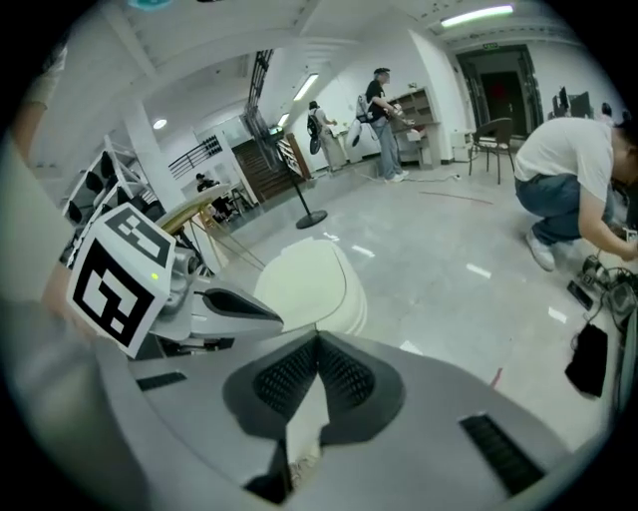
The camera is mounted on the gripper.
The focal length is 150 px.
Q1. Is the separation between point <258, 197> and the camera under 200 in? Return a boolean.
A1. true

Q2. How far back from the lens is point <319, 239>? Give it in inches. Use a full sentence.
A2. Point <319, 239> appears at a camera distance of 53.0 in.

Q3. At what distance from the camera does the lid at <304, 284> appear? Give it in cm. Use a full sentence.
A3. The depth of the lid at <304, 284> is 27.2 cm.

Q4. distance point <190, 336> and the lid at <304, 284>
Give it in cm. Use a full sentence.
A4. A straight line from point <190, 336> to the lid at <304, 284> would be 19.8 cm long.

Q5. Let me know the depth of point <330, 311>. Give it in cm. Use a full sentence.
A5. The camera is separated from point <330, 311> by 20.4 cm.

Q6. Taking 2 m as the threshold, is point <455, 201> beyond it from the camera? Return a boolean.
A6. false

